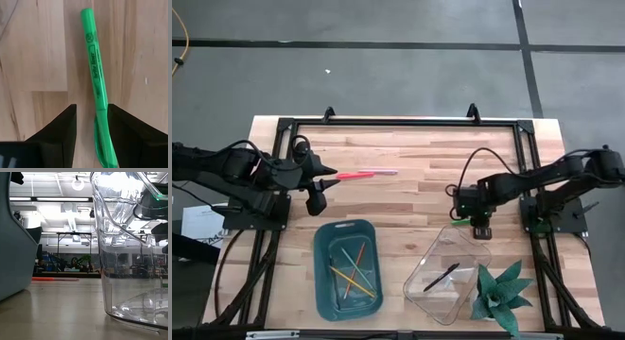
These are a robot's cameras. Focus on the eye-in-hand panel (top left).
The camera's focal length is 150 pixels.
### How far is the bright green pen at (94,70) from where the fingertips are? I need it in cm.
3 centimeters

